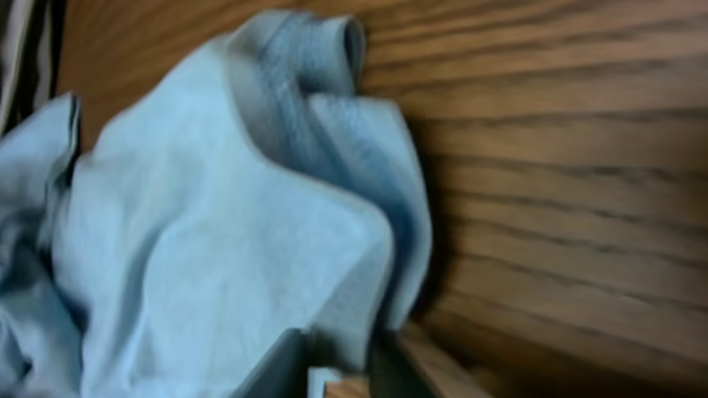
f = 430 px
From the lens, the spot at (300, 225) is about 12 cm away.
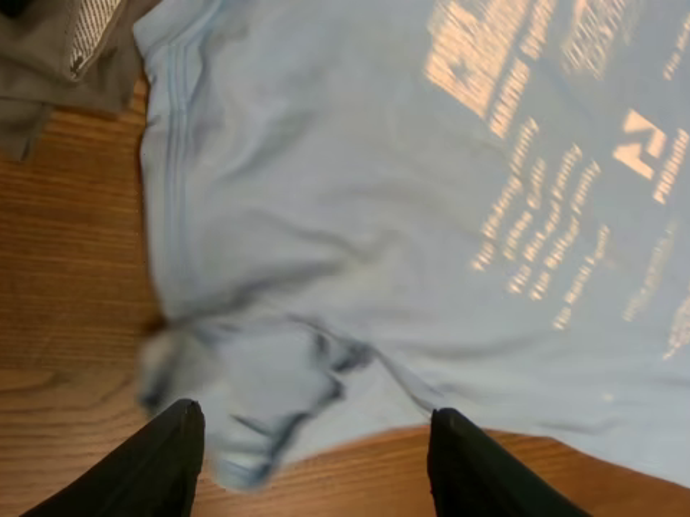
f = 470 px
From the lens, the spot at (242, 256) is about 27 cm away.
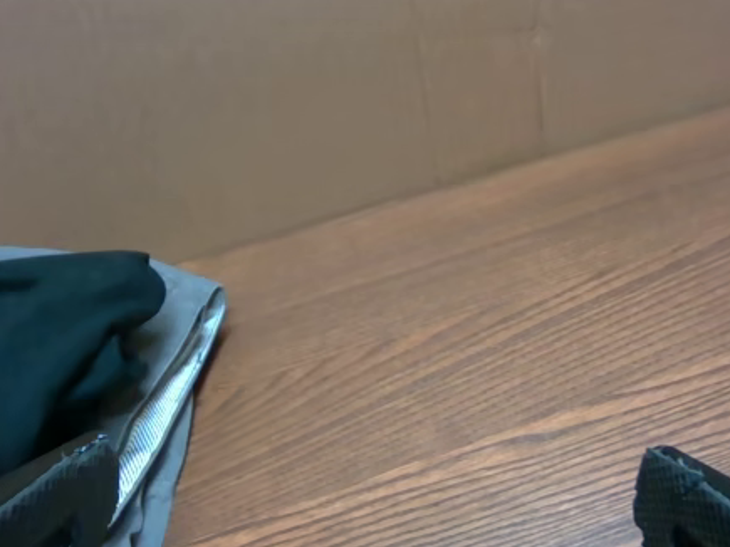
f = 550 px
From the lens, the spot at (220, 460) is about 34 cm away.
